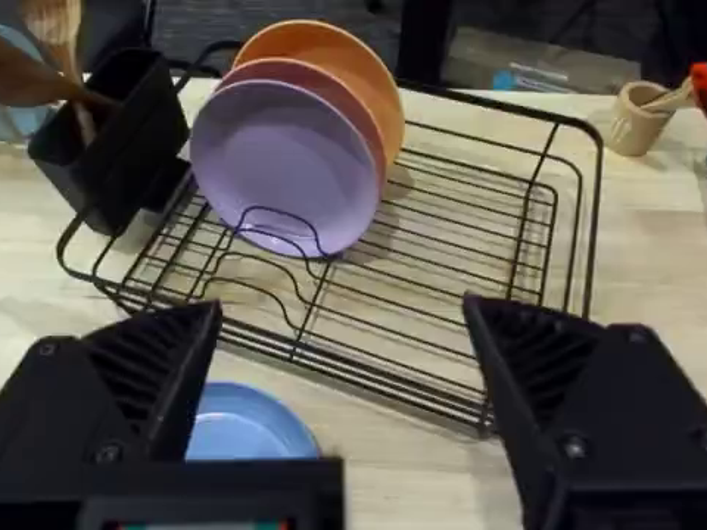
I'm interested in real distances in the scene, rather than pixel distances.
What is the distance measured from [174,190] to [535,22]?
2.305 meters

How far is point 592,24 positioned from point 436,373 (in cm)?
242.1

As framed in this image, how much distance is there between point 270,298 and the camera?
50.8 cm

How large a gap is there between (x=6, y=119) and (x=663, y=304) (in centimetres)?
69.0

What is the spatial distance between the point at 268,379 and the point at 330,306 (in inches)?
3.47

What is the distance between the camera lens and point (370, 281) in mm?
521

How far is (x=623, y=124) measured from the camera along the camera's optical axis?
59.9 cm

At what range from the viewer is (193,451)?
1.402 ft

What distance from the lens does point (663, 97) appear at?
0.584m

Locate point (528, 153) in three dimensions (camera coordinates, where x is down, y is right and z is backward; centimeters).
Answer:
(-12.8, 19.9, -62.2)

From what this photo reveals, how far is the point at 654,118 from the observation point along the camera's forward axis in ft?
1.917

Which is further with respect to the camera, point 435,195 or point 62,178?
point 435,195

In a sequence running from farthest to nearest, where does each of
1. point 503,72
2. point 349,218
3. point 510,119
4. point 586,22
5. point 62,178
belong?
point 586,22, point 503,72, point 510,119, point 349,218, point 62,178

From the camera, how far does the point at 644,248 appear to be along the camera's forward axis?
1.835ft

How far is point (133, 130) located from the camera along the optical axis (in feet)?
1.552

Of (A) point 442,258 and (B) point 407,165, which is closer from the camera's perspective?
(A) point 442,258

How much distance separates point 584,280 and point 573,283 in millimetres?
12

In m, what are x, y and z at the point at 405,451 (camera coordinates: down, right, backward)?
(0.151, 0.042, -0.439)

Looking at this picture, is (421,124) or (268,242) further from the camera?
(421,124)

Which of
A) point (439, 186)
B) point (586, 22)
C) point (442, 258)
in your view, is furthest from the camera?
point (586, 22)

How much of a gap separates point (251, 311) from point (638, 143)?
465 millimetres

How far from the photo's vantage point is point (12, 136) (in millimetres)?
569

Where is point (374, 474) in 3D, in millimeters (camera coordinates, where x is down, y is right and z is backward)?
(166, 16, -427)
